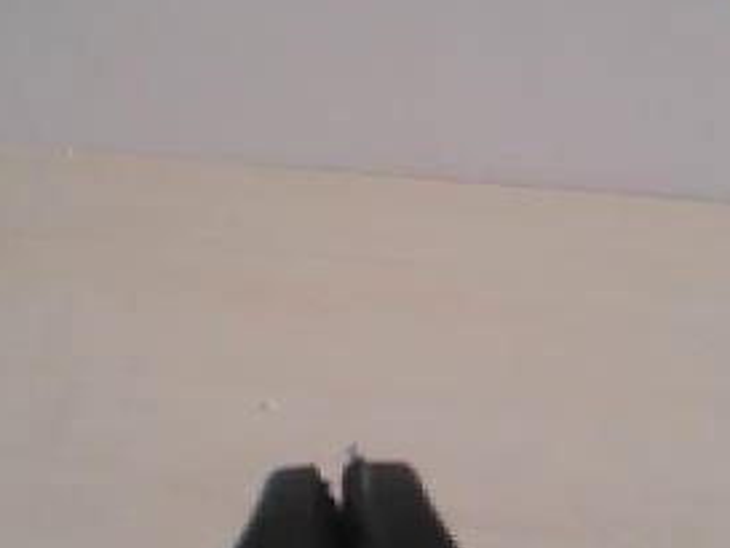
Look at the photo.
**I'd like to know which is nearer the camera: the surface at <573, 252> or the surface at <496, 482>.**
The surface at <496, 482>.

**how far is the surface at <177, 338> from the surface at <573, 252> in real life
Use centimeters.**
20.5 cm.

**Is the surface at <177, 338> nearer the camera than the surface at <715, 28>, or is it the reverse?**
The surface at <177, 338>.

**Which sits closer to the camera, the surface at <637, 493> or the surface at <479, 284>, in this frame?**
The surface at <637, 493>.

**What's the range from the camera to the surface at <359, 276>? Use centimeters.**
60.9 cm.

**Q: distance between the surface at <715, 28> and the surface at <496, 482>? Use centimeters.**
28.5 cm.

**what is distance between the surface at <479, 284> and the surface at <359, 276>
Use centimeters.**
5.6 cm.

